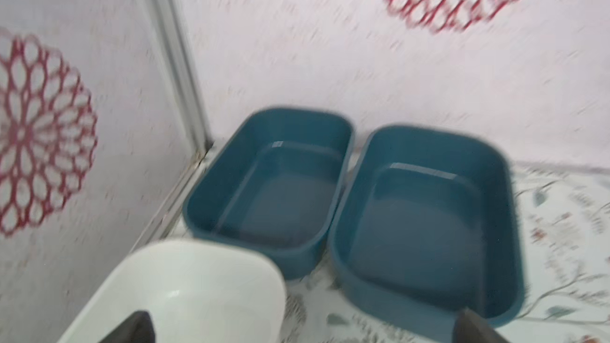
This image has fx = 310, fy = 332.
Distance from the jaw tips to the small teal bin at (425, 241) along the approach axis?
Ignoring sideways offset, the small teal bin at (425, 241) is ahead of the fingertips along the gripper's pointing direction by 20.8 centimetres.
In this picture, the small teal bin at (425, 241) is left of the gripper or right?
With respect to the fingers, the small teal bin at (425, 241) is located on the right.
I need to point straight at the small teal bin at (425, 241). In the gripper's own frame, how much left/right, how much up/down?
To center the small teal bin at (425, 241) on the tool axis, the gripper moves 13.2 centimetres right and 15.9 centimetres down.
